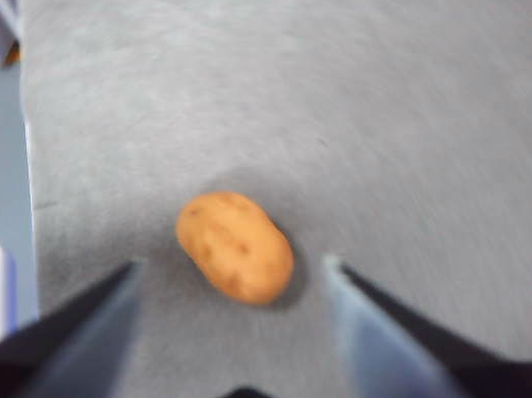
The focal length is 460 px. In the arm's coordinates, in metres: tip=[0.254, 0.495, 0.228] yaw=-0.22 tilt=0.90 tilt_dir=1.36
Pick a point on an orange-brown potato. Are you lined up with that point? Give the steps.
Orange-brown potato: at (234, 245)
Going straight down, the gripper lands at: (239, 373)
Offset right in the picture ≈ -0.004 m
Offset up in the picture ≈ 0.070 m
Picture right, in the arm's axes = (cos(yaw), sin(yaw)) = (cos(-0.22), sin(-0.22)) = (0.976, -0.218)
Picture up, in the arm's axes = (-sin(yaw), cos(yaw)) = (0.218, 0.976)
Move = offset right × picture right + offset up × picture up = -0.004 × (0.976, -0.218) + 0.070 × (0.218, 0.976) = (0.011, 0.069) m
Goal = tip + move = (0.254, 0.495) + (0.011, 0.069) = (0.265, 0.564) m
Distance to move = √(0.011² + 0.069²) = 0.070 m
Lined up (within 0.02 m)? 0.070 ≥ 0.02, so no
